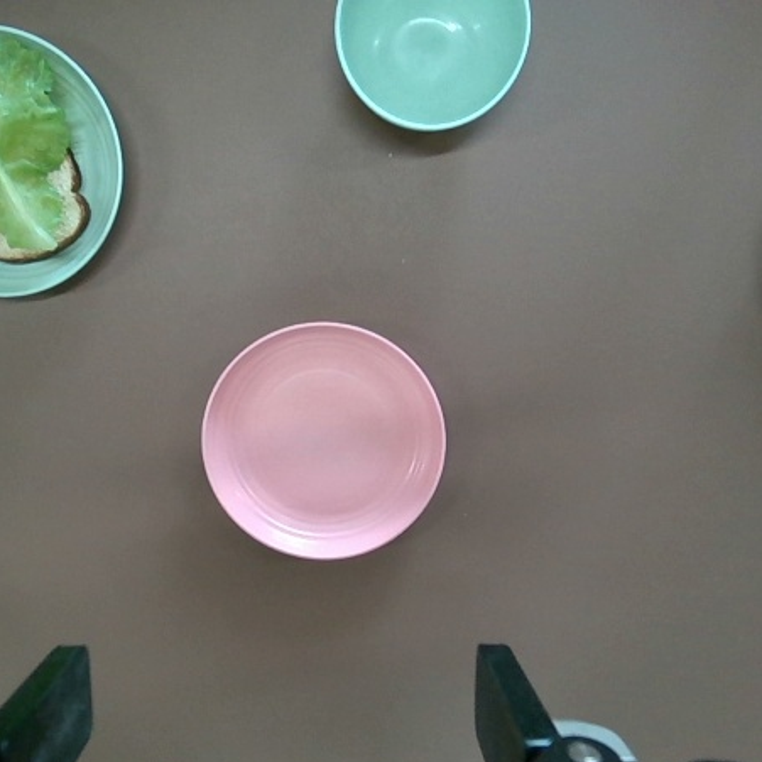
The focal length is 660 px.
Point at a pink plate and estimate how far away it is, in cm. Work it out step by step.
Position in the image: (323, 431)
Endpoints: (203, 440), (445, 440)
Span in the image = 445 - 203 = 242 px
Physical span ≈ 19.6 cm
Distance from the camera = focal length × physical span / span in the image = 660 × 19.6 / 242 = 53.5 cm
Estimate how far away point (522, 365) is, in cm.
53.9
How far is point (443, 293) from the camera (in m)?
0.531
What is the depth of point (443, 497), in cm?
56.2
